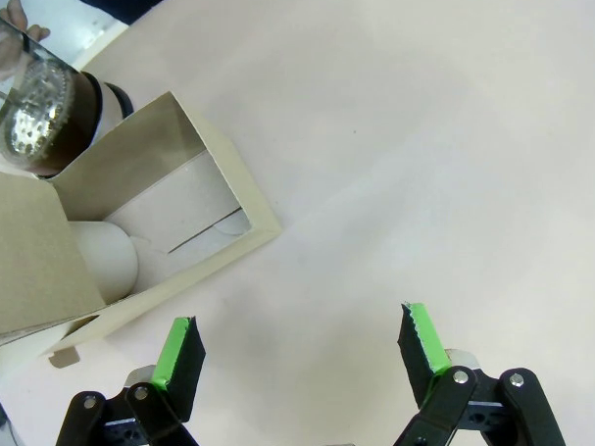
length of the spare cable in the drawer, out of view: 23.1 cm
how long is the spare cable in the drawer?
23.1 cm
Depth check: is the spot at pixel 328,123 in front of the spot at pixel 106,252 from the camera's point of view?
Nope
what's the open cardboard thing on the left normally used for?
holding or packing things
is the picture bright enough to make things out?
yes, it's brightly lit, though a little soft and washed out.
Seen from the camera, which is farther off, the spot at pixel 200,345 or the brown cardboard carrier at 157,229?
The brown cardboard carrier at 157,229
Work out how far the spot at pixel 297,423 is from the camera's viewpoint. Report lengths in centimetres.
Approx. 22.9 cm
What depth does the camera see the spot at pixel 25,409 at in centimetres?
Approx. 26.3 cm
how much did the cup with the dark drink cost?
can't tell from the photo
